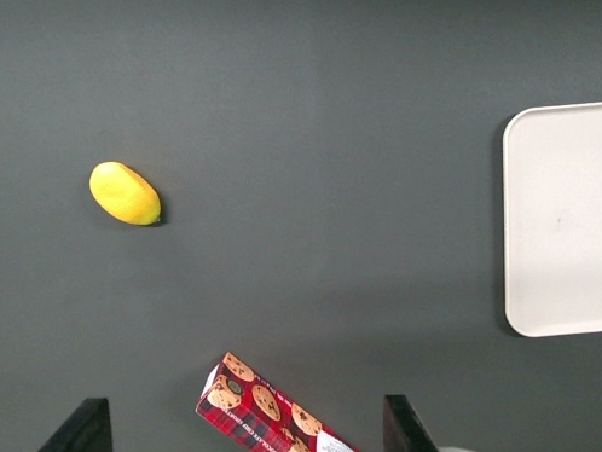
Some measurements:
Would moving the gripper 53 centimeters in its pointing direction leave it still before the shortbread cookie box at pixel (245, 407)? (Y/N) N
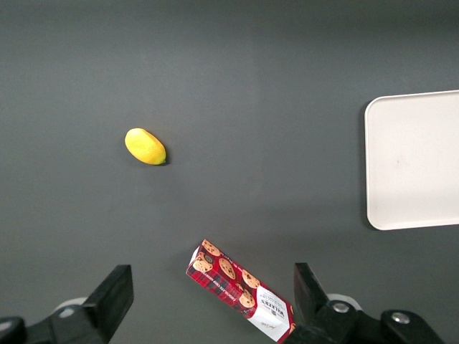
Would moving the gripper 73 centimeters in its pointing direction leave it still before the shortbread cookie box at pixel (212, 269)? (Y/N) N
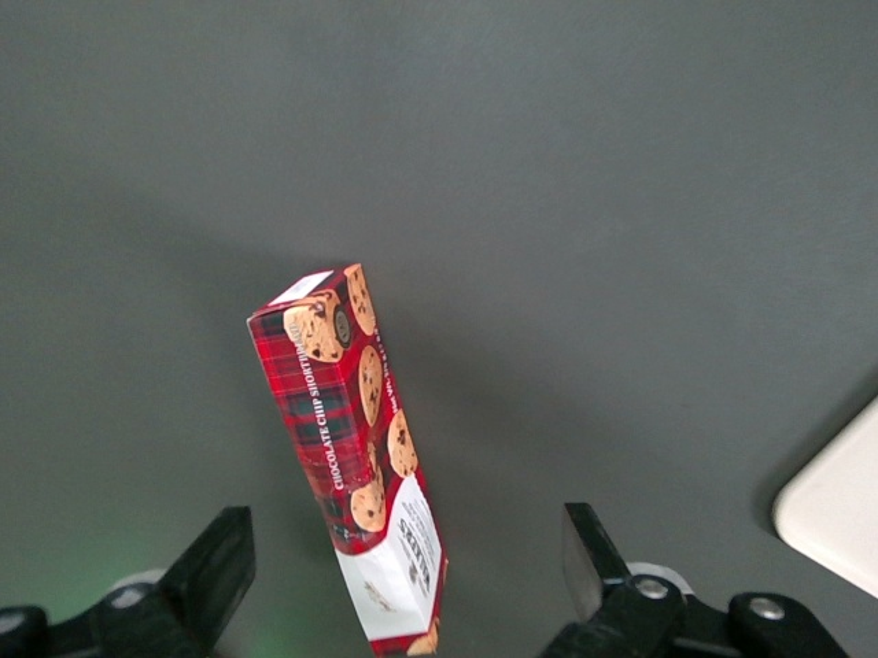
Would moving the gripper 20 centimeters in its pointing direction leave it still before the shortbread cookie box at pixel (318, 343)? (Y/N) N
